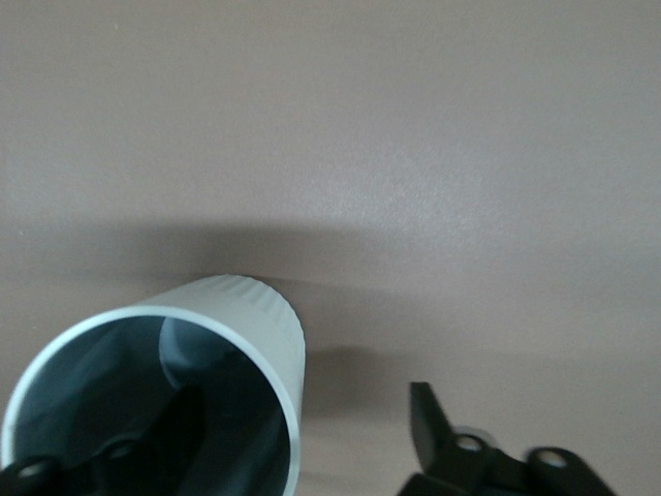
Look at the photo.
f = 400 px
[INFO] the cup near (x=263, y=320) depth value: 6 inches
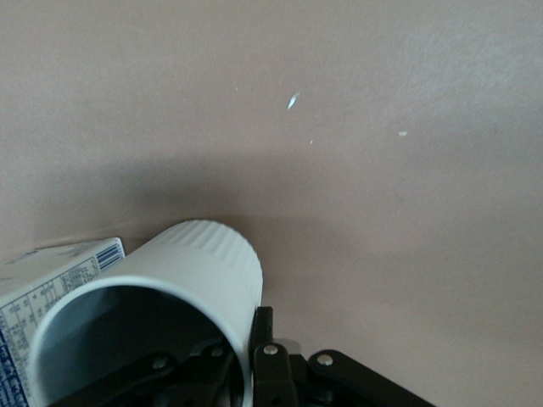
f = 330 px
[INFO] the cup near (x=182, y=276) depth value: 5 inches
